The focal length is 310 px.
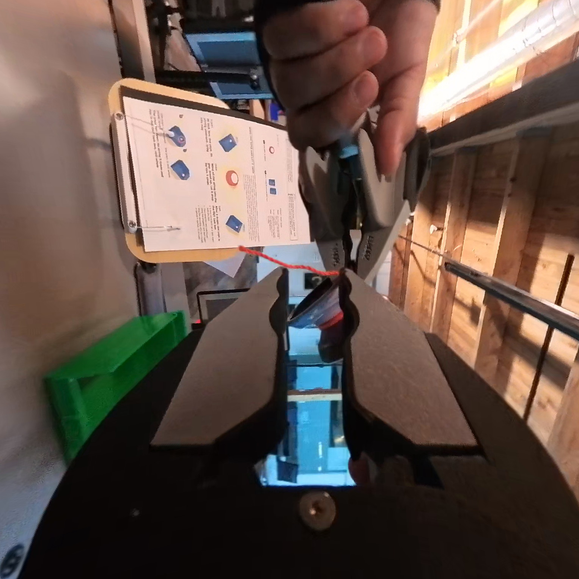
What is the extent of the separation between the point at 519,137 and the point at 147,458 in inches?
146.96

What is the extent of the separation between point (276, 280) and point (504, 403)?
0.271 ft

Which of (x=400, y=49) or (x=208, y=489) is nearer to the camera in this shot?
(x=208, y=489)

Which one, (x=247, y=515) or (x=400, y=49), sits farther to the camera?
(x=400, y=49)

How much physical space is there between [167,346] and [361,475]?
0.637 meters

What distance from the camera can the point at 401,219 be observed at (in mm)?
172

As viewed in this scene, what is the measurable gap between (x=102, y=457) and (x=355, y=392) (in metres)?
0.055

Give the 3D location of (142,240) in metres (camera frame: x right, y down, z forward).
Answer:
(-0.292, -0.096, 0.650)

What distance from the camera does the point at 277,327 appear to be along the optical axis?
0.338 feet

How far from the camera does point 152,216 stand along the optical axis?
65.0cm

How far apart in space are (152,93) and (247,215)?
284 millimetres

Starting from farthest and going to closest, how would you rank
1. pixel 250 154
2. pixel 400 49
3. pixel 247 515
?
pixel 250 154, pixel 400 49, pixel 247 515

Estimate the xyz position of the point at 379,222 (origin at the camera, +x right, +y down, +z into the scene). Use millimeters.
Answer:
(50, -36, 165)

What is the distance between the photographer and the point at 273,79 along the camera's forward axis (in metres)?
0.173

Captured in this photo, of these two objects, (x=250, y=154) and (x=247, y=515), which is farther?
(x=250, y=154)

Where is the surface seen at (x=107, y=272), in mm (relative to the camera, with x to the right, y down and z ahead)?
(-350, -30, 633)

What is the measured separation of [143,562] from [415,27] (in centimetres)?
23.3

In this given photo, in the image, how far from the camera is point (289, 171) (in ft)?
2.671

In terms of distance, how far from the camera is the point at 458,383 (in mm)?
73

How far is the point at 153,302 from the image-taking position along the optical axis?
0.788 metres

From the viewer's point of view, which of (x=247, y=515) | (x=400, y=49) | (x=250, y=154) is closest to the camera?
(x=247, y=515)

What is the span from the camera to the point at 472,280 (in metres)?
3.242

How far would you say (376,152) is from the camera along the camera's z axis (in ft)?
0.546
